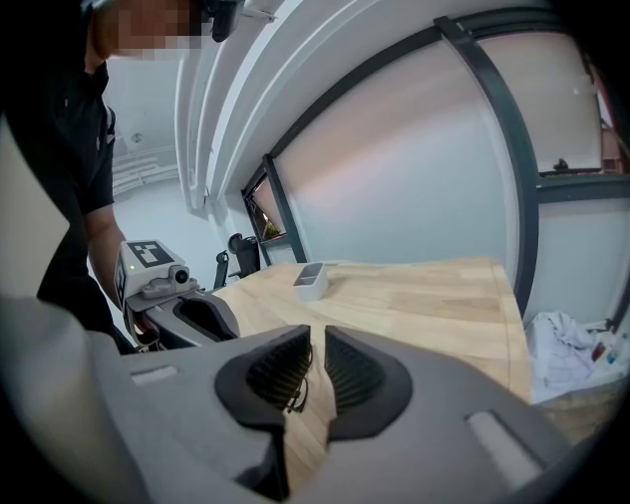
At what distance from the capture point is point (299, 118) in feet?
3.097

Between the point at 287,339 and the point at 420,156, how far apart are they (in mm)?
944

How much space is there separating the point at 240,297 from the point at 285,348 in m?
0.773

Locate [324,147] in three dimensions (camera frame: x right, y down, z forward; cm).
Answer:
(6.9, -77.1, 97.7)

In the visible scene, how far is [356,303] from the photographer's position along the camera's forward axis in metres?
0.395

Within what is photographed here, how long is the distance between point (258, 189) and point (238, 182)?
0.289 meters

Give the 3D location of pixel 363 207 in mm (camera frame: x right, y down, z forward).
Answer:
(327, -300, 965)

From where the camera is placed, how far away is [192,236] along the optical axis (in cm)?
227.5

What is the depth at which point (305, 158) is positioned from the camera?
1138mm

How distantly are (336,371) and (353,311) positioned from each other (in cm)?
30.0

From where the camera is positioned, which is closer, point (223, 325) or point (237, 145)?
point (223, 325)

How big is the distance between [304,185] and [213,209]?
2106 millimetres

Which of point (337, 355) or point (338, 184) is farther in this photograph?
point (338, 184)

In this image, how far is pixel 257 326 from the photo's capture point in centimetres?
43.0

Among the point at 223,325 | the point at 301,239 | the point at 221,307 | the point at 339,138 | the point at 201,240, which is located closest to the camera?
the point at 223,325

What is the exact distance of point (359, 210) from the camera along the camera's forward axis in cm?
99.4

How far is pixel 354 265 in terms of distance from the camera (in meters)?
0.667

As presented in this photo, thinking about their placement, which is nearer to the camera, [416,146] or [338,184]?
[416,146]

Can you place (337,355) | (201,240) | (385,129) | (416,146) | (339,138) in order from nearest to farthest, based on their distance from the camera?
(337,355), (416,146), (385,129), (339,138), (201,240)

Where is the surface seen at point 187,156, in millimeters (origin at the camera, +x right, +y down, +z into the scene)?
(-1302, -972, 1105)

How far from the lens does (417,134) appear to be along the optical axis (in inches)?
22.20

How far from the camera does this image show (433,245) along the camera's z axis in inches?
28.85

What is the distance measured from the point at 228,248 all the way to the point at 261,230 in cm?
108.6
